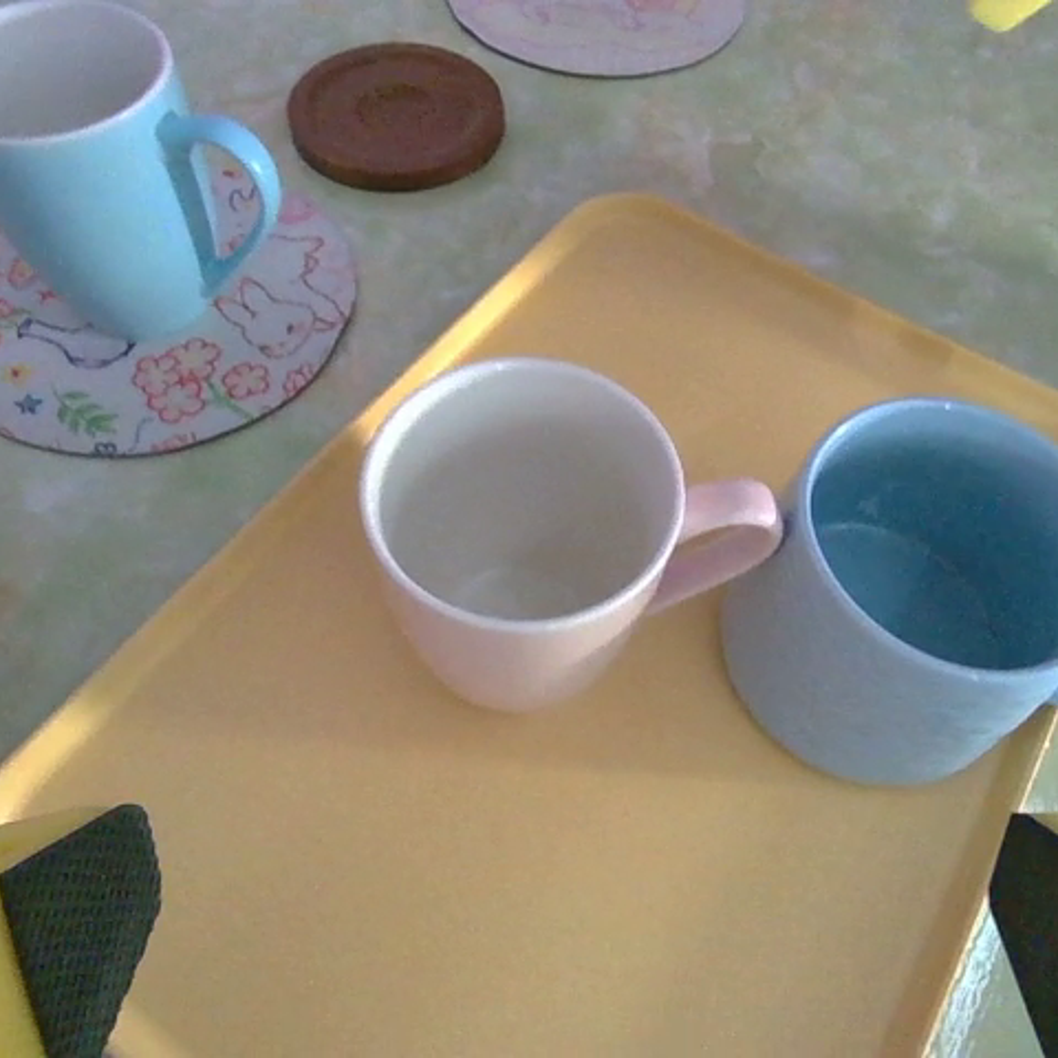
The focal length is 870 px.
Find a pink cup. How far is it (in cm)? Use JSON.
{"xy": [527, 532], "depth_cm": 29.6}
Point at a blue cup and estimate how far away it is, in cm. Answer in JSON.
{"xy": [946, 583], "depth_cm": 31.6}
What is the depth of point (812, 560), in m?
0.23
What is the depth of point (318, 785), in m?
0.28
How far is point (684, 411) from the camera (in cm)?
36.1
